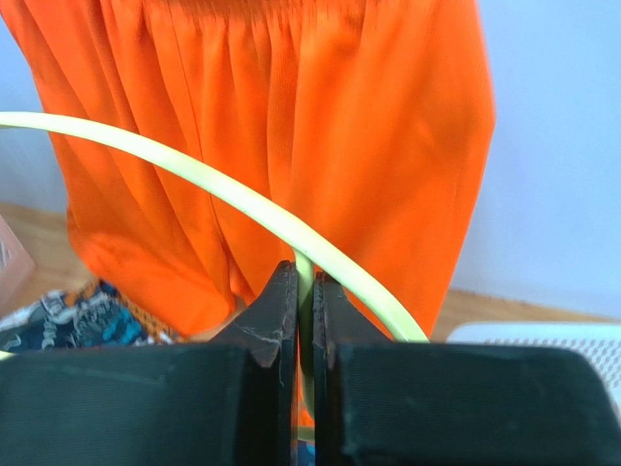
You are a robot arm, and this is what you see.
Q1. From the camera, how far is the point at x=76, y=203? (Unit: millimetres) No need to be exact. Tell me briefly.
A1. Depth: 509 mm.

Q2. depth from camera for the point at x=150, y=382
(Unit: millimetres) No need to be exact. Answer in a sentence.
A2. It's about 33 mm away.

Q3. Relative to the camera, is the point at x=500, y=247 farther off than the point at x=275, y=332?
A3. yes

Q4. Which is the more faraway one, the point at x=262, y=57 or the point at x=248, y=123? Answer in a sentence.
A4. It's the point at x=248, y=123.

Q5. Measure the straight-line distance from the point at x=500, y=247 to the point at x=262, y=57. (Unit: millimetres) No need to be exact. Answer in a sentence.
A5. They're about 399 mm apart.

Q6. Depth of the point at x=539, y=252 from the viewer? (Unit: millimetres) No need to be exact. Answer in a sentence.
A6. The depth is 496 mm.

